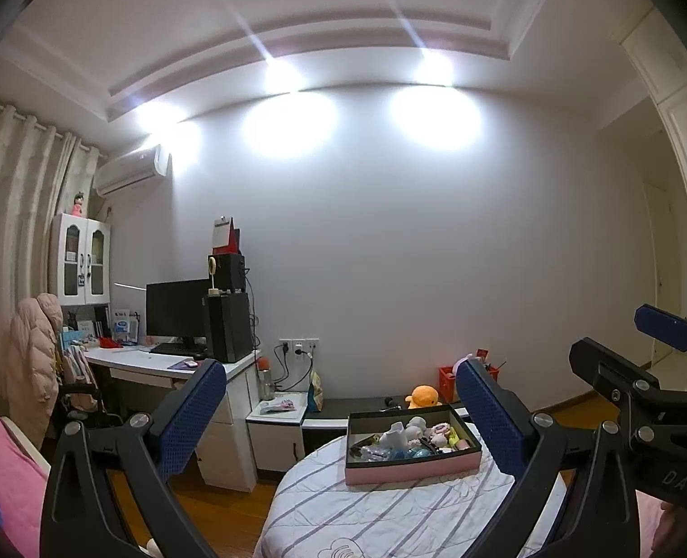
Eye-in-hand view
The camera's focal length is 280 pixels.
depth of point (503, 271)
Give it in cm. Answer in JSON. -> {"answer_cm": 161.0}
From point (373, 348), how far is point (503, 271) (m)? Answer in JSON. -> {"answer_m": 0.989}
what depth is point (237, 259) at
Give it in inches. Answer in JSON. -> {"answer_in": 58.6}
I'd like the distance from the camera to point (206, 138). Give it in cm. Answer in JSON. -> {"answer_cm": 175.8}
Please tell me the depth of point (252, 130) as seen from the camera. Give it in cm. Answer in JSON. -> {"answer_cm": 173.4}
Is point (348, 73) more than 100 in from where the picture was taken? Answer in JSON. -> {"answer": false}
